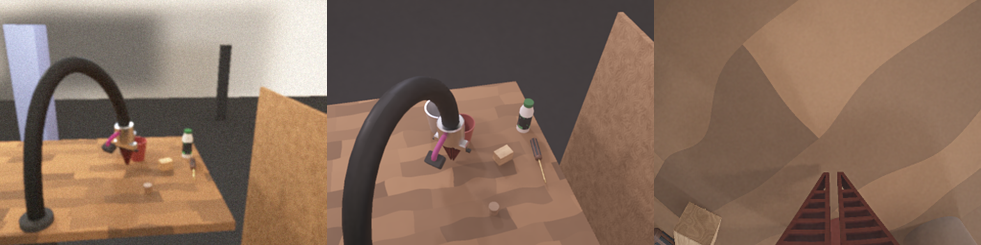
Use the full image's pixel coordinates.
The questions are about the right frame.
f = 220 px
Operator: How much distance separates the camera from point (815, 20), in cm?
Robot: 9.3 cm
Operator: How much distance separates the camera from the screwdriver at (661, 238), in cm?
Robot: 19.4 cm
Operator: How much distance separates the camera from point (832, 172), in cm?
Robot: 13.5 cm
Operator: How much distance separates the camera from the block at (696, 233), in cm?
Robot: 14.5 cm
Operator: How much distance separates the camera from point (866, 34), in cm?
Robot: 9.4 cm
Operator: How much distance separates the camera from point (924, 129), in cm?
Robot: 11.7 cm
